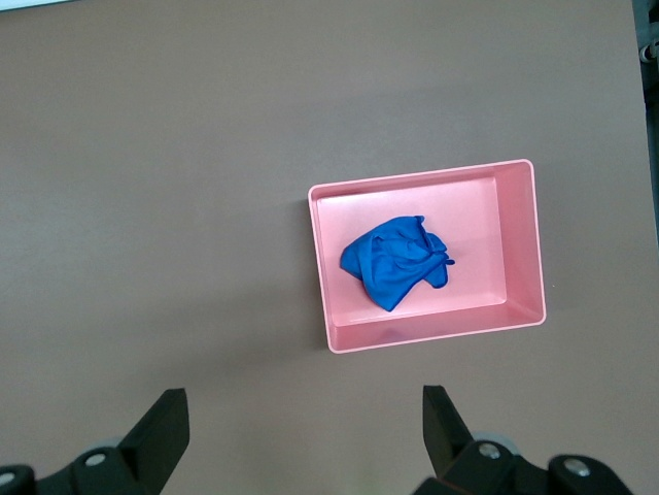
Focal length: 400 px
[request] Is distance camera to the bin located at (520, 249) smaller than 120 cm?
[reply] Yes.
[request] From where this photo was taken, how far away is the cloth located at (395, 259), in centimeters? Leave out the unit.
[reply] 64.0
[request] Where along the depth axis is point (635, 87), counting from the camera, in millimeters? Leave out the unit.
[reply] 655
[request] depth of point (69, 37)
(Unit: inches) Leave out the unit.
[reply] 24.5
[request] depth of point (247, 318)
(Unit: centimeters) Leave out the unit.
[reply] 66.8
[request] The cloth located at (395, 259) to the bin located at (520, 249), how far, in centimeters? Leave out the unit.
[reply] 19.7
